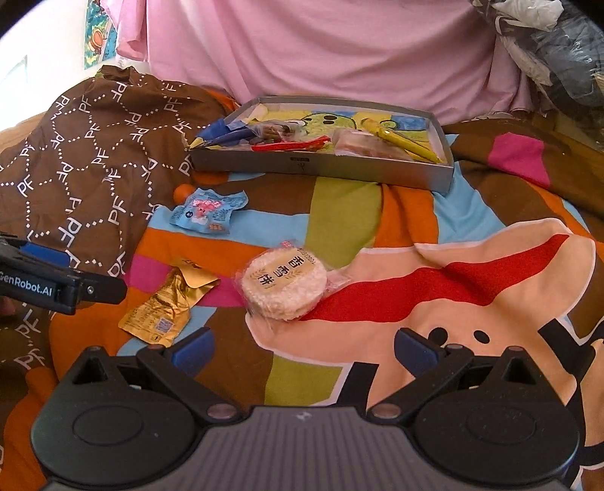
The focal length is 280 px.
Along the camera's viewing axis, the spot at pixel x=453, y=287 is 0.218 m out.
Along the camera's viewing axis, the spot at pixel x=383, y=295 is 0.238 m out.
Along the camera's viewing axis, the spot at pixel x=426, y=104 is 0.446 m out.
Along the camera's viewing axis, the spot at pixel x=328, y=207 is 0.301 m out.
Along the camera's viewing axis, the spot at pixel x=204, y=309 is 0.236 m out.
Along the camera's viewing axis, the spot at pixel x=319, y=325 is 0.219 m out.
